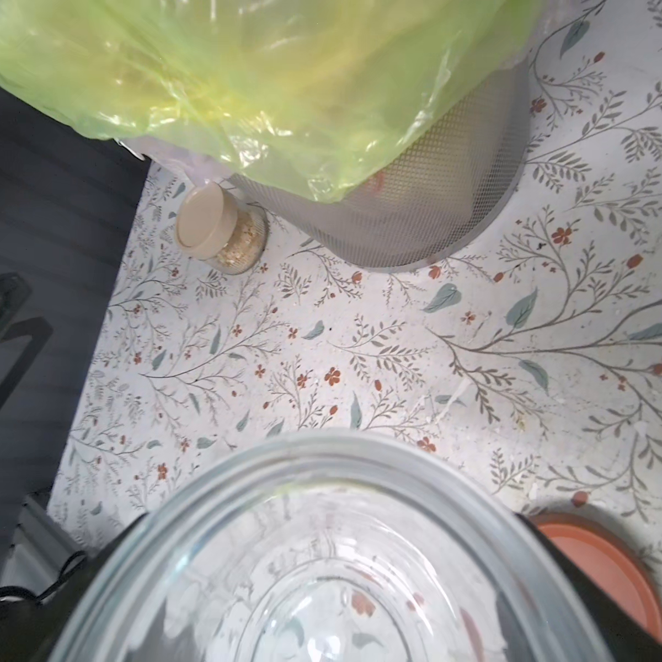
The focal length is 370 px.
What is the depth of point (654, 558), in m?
0.214
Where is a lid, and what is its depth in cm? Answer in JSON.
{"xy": [593, 548], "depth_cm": 21.5}
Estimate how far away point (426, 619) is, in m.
0.073
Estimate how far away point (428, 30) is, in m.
0.117
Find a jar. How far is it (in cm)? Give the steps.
Location: (222, 230)
Edge pixels: (182, 205), (258, 257)
Size in the image = √((258 - 182)² + (257 - 205)²) = 92 px
Real size ≈ 10.0 cm
Depth = focal length × real size / size in the image = 370 × 10.0 / 92 = 40.2 cm
